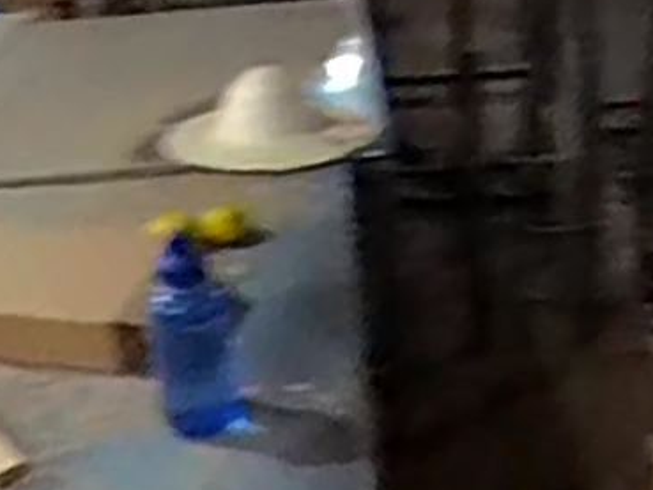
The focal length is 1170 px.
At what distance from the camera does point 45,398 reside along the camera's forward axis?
4.792 ft

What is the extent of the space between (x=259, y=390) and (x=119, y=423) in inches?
7.13

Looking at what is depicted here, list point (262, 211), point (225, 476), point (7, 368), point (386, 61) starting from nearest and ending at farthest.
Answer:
point (225, 476)
point (7, 368)
point (262, 211)
point (386, 61)

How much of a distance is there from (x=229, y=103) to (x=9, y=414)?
104.8 centimetres

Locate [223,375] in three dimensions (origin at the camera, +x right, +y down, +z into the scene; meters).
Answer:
(-0.128, 0.164, 1.452)

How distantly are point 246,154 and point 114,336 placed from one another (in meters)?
0.83

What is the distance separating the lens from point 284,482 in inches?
51.29

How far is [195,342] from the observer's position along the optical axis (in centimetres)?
143.8

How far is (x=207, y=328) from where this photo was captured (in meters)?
1.44

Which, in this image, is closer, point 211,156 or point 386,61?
point 211,156

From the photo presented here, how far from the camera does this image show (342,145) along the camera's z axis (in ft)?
7.59

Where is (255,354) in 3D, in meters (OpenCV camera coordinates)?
(-0.091, 0.141, 1.496)

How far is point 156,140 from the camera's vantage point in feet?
7.81

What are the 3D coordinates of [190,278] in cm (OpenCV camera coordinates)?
(-16.9, 4.2, 143.9)

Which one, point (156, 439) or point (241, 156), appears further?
point (241, 156)

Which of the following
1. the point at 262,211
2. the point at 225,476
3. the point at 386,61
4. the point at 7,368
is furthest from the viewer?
the point at 386,61

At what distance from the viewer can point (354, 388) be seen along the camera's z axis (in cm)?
157.1

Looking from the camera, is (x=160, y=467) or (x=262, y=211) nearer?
(x=160, y=467)

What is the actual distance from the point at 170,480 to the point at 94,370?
231mm

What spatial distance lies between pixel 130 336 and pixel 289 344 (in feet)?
0.69

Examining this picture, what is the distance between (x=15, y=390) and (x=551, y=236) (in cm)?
156.0

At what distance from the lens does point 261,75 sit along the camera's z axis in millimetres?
2383

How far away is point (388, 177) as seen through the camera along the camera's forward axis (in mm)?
2637
